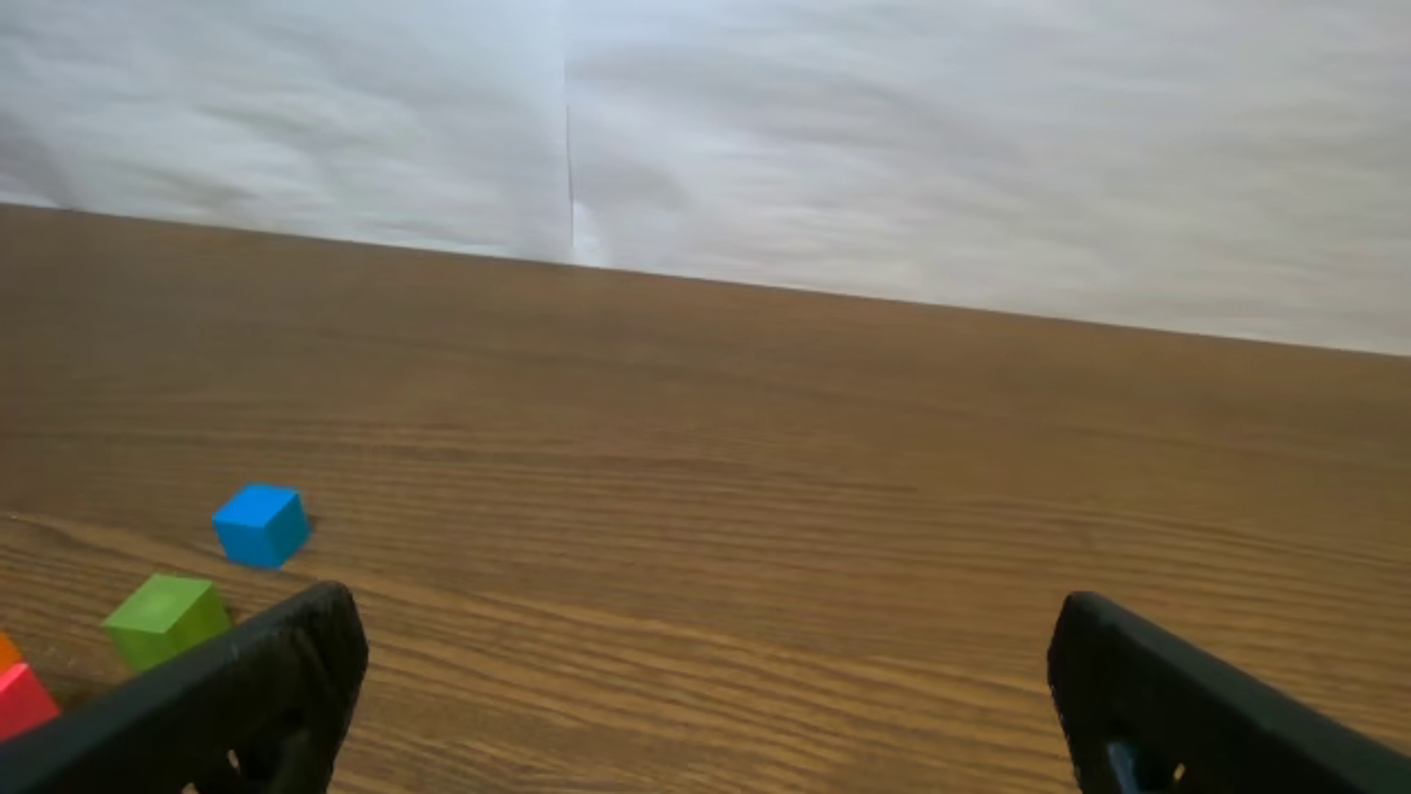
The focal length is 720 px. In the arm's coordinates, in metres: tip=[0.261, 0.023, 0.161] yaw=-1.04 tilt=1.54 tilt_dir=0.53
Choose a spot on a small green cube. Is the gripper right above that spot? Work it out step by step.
Small green cube: at (168, 616)
Spot straight below the gripper: below the image
Offset right in the image ≈ -0.199 m
Offset up in the image ≈ 0.121 m
Image right, in the arm's axes = (cos(yaw), sin(yaw)) = (cos(-1.04), sin(-1.04)) = (0.506, -0.862)
Image up, in the arm's axes = (-sin(yaw), cos(yaw)) = (0.862, 0.506)
Move = offset right · image right + offset up · image up = -0.199 · (0.506, -0.862) + 0.121 · (0.862, 0.506) = (0.004, 0.233) m
Target = tip + move = (0.261, 0.023) + (0.004, 0.233) = (0.265, 0.256) m
Distance to move = √(0.004² + 0.233²) = 0.233 m
Lined up (within 0.02 m)? 0.233 ≥ 0.02, so no
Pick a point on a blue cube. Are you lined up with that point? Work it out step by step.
Blue cube: at (261, 526)
Spot straight below the gripper: below the image
Offset right in the image ≈ -0.194 m
Offset up in the image ≈ 0.175 m
Image right, in the arm's axes = (cos(yaw), sin(yaw)) = (cos(-1.04), sin(-1.04)) = (0.506, -0.862)
Image up, in the arm's axes = (-sin(yaw), cos(yaw)) = (0.862, 0.506)
Move = offset right · image right + offset up · image up = -0.194 · (0.506, -0.862) + 0.175 · (0.862, 0.506) = (0.053, 0.256) m
Target = tip + move = (0.261, 0.023) + (0.053, 0.256) = (0.314, 0.279) m
Distance to move = √(0.053² + 0.256²) = 0.261 m
Lined up (within 0.02 m)? 0.261 ≥ 0.02, so no
